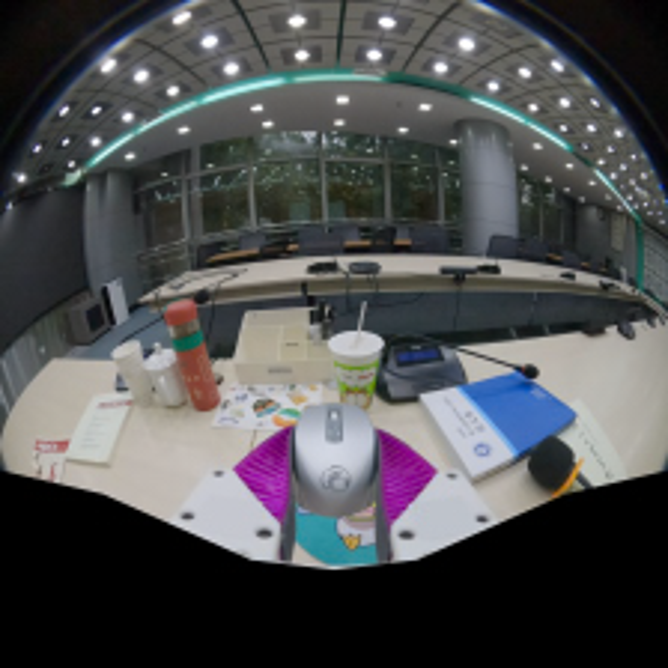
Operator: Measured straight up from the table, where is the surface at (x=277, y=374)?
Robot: Around 2.7 centimetres.
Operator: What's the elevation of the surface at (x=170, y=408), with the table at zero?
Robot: Around 0.0 centimetres.
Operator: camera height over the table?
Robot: Around 33.5 centimetres.
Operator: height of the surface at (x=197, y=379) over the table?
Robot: Around 7.9 centimetres.
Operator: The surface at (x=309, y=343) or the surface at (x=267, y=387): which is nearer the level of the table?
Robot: The surface at (x=267, y=387).
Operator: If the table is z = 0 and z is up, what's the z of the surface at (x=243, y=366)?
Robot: Around 4.8 centimetres.
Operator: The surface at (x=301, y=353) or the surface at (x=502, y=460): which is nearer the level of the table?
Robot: The surface at (x=502, y=460).
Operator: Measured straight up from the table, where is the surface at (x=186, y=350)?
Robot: Around 14.1 centimetres.
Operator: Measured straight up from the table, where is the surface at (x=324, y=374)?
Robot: Around 2.2 centimetres.
